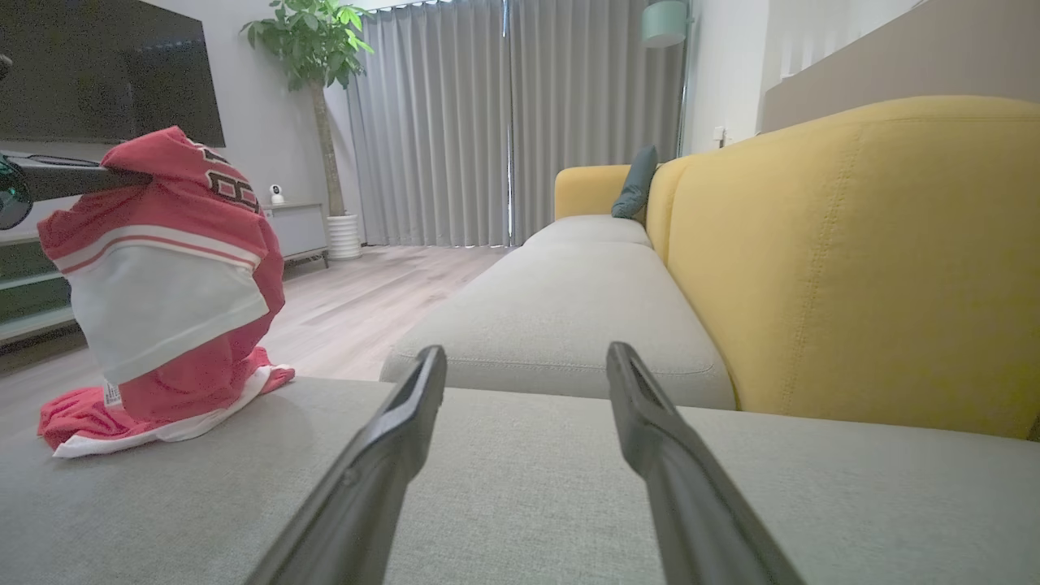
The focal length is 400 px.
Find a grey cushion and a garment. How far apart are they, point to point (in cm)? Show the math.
Grey cushion: at (520, 488), depth ~ 28.5 cm
Garment: at (166, 283), depth ~ 31.3 cm
Gap in the image plane ~ 32.1 cm
Depth gap = 31.3 - 28.5 = 2.8 cm
Total distance = sqrt(gap in the image plane**2 + depth gap**2) = sqrt(32.1**2 + 2.8**2) = 32.2 cm
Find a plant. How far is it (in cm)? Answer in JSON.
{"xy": [313, 49], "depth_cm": 286.8}
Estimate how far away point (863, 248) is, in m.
0.41
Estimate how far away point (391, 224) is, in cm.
407.9
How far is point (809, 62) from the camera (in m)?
1.38
